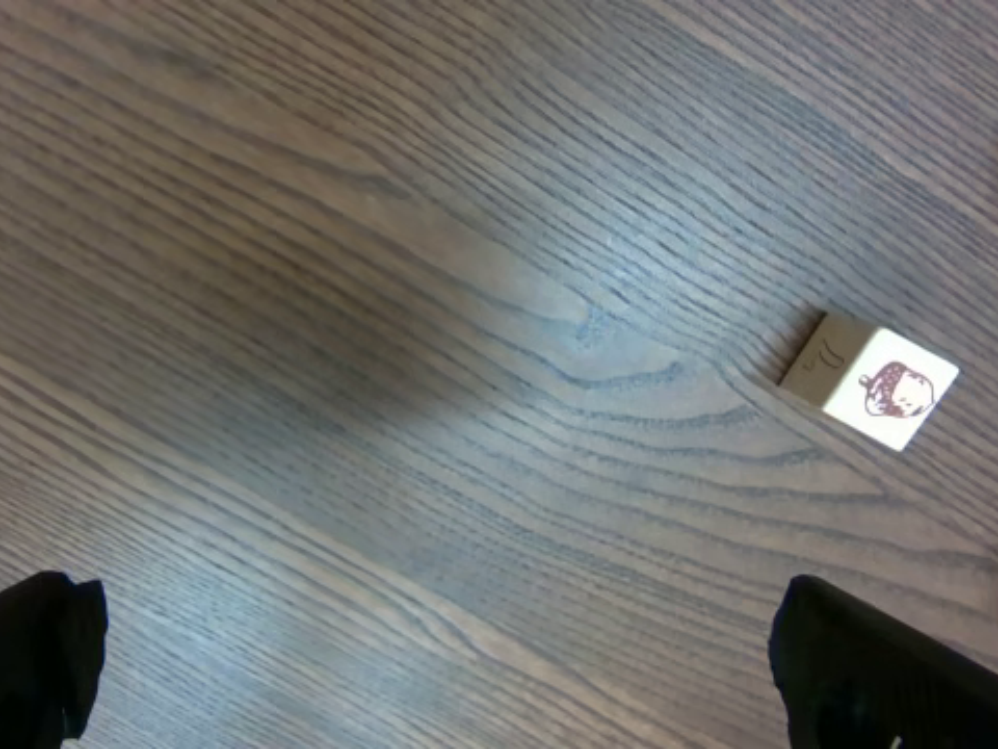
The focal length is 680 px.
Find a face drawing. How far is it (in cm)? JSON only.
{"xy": [901, 396], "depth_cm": 20.6}
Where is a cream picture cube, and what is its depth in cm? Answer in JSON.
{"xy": [863, 373], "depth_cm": 20.6}
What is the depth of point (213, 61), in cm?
21.5
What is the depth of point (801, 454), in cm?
24.4
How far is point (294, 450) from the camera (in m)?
0.246
